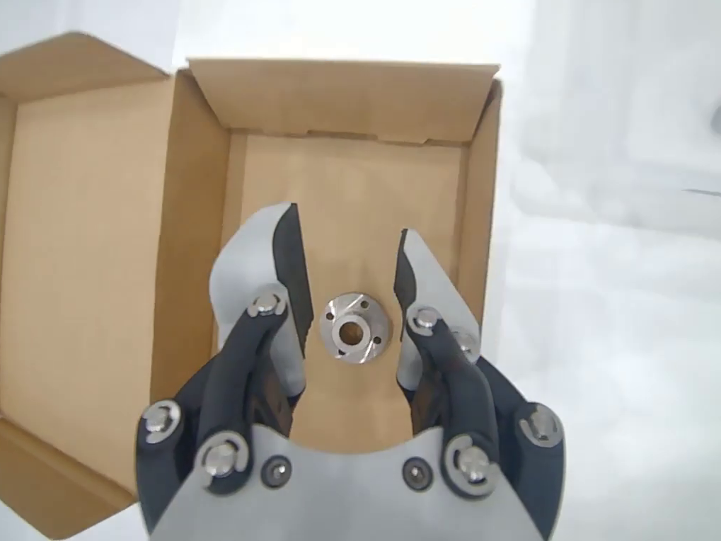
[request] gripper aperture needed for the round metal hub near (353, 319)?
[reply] about 5.5 centimeters
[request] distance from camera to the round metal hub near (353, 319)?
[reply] about 25.9 centimeters
